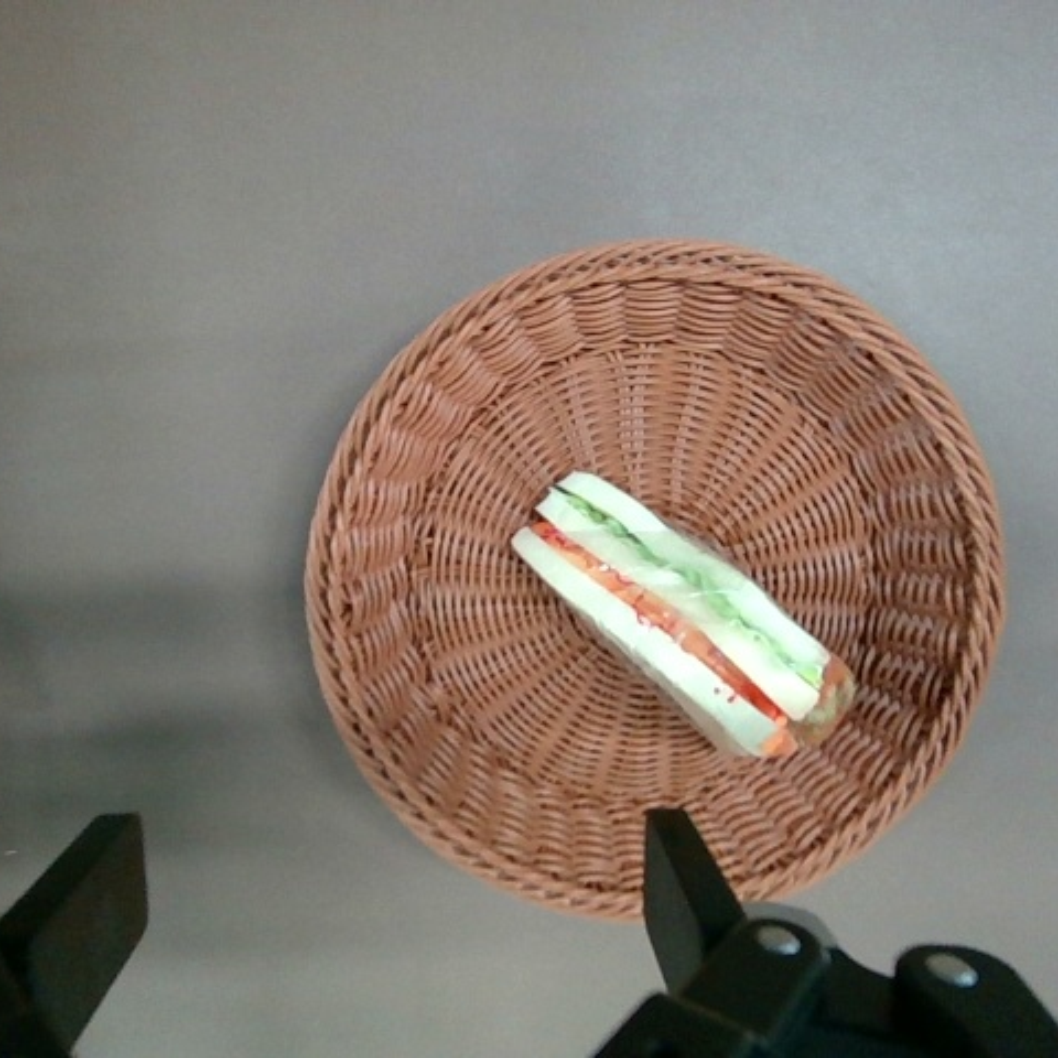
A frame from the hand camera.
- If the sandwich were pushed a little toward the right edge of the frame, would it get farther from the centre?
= yes
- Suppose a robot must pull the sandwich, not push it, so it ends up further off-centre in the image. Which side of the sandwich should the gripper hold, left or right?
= right
